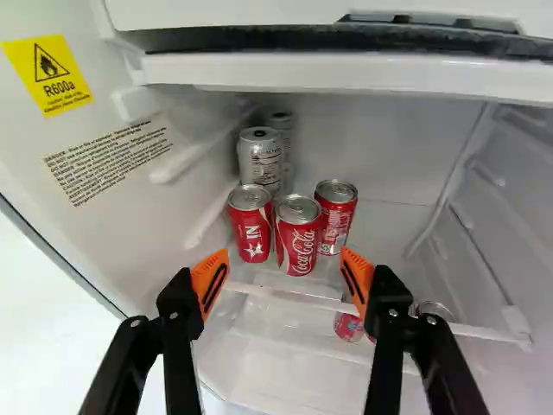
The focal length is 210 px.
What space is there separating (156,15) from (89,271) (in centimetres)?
16.1

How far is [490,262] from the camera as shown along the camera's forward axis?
28.9 cm

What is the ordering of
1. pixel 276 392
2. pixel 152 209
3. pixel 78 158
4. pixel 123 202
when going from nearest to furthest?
1. pixel 78 158
2. pixel 123 202
3. pixel 152 209
4. pixel 276 392

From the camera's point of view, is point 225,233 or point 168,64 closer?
point 168,64

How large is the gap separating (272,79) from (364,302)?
0.152 meters

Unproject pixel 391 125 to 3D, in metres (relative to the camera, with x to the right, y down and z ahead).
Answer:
(0.184, -0.155, 0.351)

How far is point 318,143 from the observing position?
1.298ft

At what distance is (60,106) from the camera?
106 mm

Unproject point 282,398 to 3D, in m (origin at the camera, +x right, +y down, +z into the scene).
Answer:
(-0.003, 0.409, 0.458)

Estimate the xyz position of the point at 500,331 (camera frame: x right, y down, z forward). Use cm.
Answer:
(24.8, 13.2, 22.7)

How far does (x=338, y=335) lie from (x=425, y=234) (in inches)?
11.37

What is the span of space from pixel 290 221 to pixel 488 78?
0.176 m

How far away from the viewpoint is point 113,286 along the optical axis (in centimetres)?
15.5

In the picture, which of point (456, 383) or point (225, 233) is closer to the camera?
point (456, 383)

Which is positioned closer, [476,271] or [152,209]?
[152,209]

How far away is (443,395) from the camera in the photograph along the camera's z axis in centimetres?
8.4

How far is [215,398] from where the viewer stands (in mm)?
468

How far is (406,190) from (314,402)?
50.1cm

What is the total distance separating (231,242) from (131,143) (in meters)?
0.203

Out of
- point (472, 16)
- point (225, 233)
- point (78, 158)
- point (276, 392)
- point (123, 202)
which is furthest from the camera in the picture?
point (276, 392)

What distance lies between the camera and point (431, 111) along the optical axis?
0.325 m

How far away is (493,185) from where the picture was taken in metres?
0.302

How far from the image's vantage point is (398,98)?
32.5 cm
